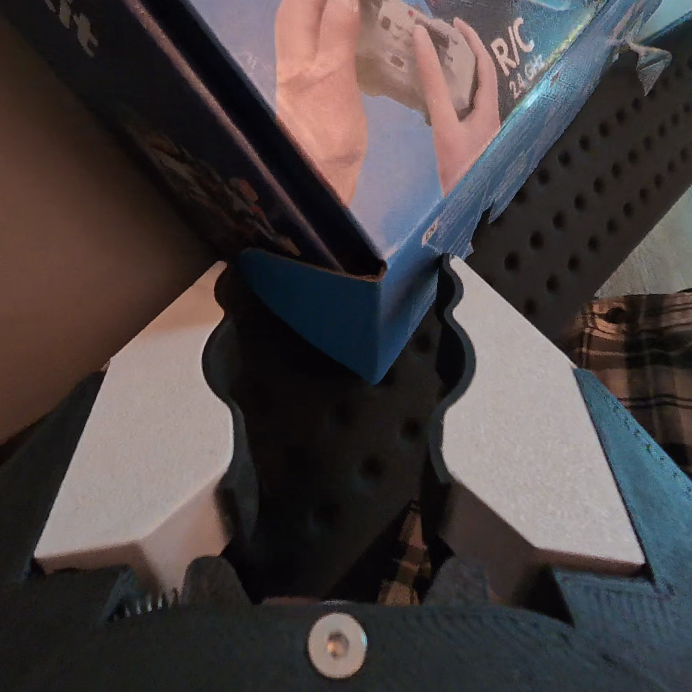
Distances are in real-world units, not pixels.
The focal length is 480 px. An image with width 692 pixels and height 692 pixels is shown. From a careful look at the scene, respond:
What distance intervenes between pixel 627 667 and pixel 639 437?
0.126ft

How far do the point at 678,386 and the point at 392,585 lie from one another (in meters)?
0.199

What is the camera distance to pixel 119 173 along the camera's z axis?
0.456 feet

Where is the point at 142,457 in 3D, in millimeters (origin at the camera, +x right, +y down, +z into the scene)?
(-31, 17, 75)

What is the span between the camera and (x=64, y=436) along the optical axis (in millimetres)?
78

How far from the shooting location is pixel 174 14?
3.41 inches

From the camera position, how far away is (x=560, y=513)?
68 millimetres

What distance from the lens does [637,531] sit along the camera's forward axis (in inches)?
2.61

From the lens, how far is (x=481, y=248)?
200mm

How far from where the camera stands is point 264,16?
0.092m

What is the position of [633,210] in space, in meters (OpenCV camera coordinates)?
(0.164, -0.079, 0.271)

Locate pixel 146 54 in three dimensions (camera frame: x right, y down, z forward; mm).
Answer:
(-40, -59, 92)

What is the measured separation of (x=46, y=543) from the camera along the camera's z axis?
64mm

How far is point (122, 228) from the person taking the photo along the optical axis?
14.1 centimetres

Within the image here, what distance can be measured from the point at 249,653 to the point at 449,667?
0.065ft
